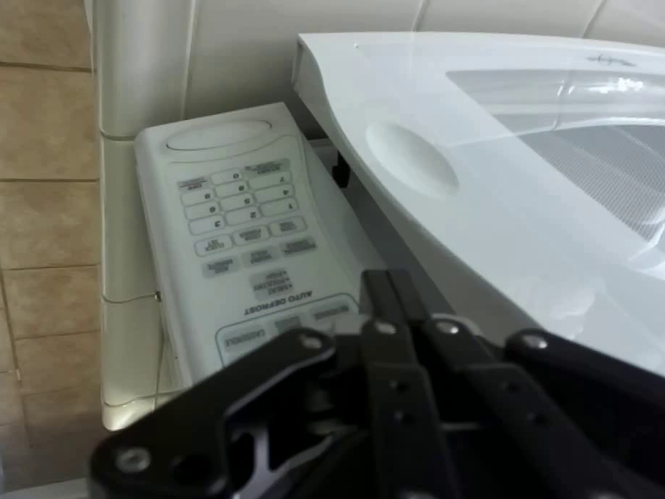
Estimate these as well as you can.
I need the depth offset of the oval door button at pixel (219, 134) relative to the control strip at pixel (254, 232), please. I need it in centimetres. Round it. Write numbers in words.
six centimetres
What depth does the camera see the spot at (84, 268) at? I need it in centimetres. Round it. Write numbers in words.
one hundred fifty-seven centimetres
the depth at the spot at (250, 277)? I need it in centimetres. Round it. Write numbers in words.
twenty-three centimetres
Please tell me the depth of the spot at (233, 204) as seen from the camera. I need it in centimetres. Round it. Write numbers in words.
twenty-seven centimetres
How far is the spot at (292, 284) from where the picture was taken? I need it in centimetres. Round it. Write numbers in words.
twenty-three centimetres
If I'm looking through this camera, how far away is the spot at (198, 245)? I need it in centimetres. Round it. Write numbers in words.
twenty-five centimetres
